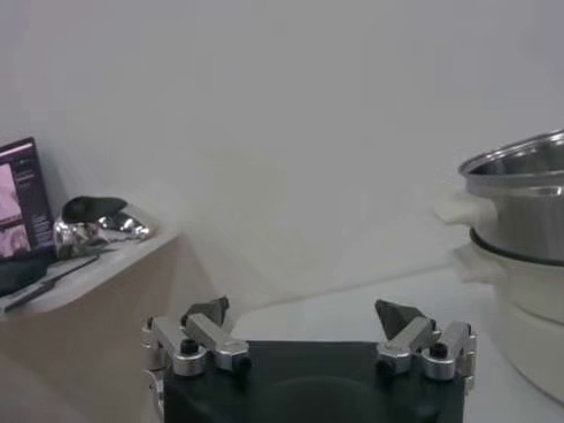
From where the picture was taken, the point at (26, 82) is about 78.7 centimeters away.
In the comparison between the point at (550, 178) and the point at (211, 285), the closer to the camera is the point at (550, 178).
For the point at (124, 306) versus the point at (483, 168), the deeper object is the point at (124, 306).
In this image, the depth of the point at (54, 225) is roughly 73.6 centimeters.
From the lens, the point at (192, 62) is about 72.2 centimeters away.
